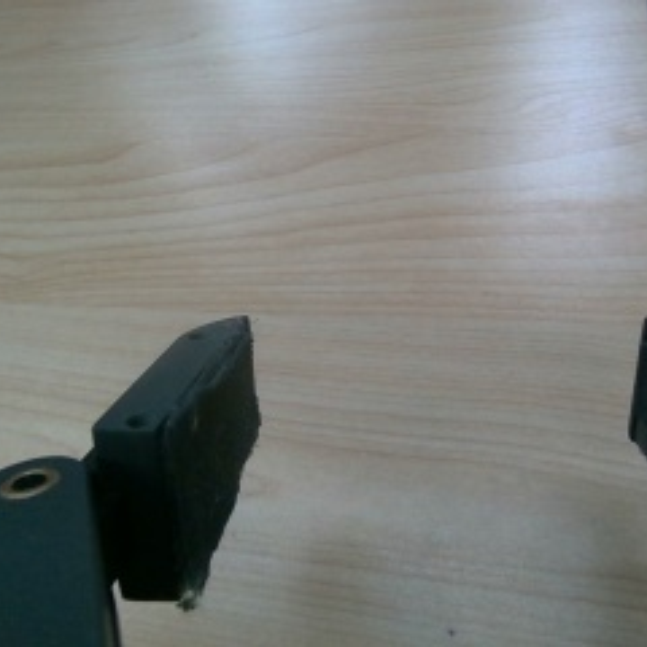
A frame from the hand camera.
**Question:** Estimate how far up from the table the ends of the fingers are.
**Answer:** 2.8 centimeters.

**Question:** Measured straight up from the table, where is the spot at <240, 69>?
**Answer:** 0.0 centimeters.

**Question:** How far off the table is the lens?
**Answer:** 11.9 centimeters.

